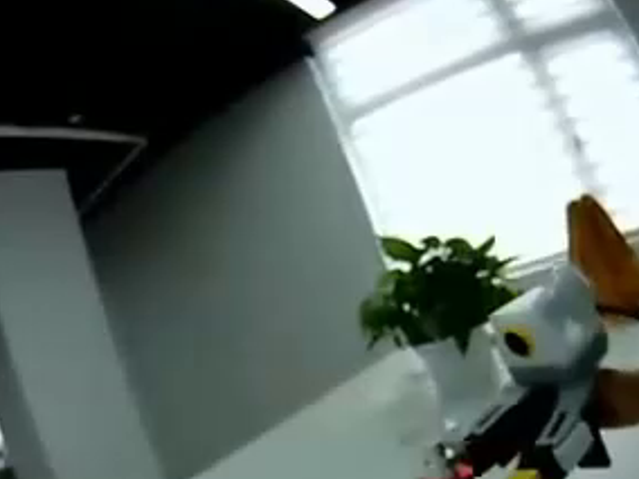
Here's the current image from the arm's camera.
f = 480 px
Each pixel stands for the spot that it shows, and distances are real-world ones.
The distance of the point at (x=113, y=205) from the point at (x=264, y=372) is about 197 centimeters.
The point at (x=264, y=372) appears at a camera distance of 309 centimeters.
The z-distance from the camera to the point at (x=39, y=466) is 219 centimeters.
Behind the point at (x=473, y=201), at a greater camera distance, sits the point at (x=187, y=190), by 88 centimeters.
Between the point at (x=113, y=205) and the point at (x=489, y=129), the object deeper in the scene is the point at (x=113, y=205).
The distance from the point at (x=212, y=311) to the point at (x=39, y=466) is 160 centimeters.
From the point at (x=473, y=201) to the point at (x=187, y=190) it is 198 centimeters.
